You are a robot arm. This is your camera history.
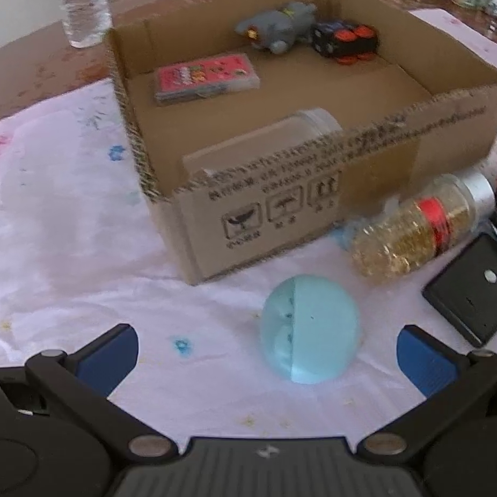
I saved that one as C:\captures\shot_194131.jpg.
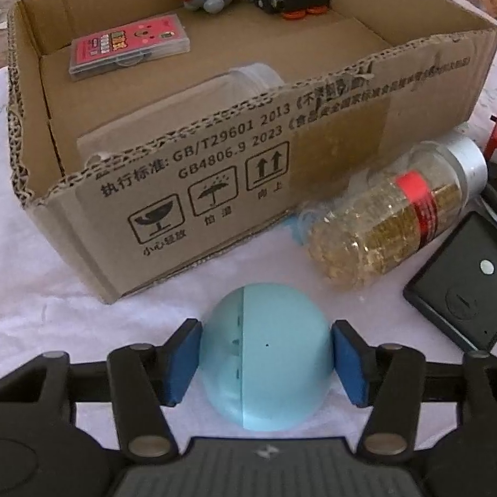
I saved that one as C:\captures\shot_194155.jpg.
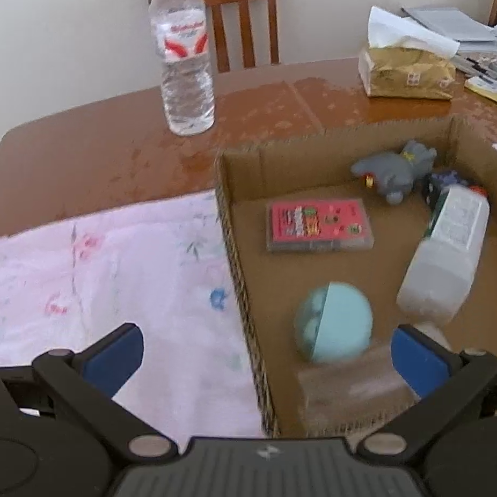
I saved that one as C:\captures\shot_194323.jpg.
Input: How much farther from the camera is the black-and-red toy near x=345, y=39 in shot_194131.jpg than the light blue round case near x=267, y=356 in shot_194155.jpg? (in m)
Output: 0.197 m
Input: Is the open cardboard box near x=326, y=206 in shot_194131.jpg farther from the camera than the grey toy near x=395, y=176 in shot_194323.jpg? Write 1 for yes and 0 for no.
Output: 0
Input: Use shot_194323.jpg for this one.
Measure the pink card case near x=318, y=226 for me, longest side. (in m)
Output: ~0.086 m
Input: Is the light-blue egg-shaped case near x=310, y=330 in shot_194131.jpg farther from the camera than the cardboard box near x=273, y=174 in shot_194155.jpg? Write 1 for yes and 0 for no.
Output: 1
